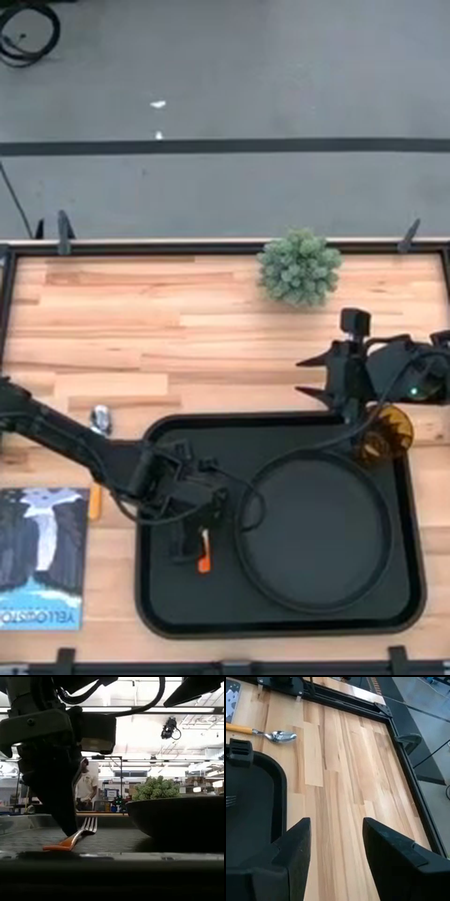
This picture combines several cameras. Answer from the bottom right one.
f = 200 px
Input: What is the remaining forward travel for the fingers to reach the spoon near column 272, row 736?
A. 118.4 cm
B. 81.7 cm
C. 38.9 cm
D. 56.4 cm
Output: C
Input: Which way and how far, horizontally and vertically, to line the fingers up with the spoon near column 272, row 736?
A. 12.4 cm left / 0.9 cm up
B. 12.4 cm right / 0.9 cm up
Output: A
